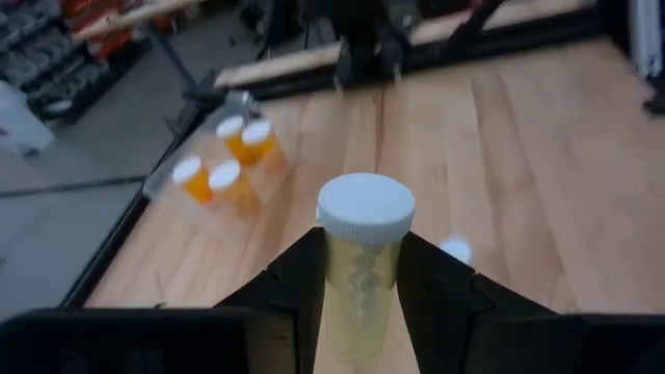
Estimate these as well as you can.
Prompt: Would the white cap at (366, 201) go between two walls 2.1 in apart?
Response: yes

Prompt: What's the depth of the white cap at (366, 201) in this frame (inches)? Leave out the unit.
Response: 3.5

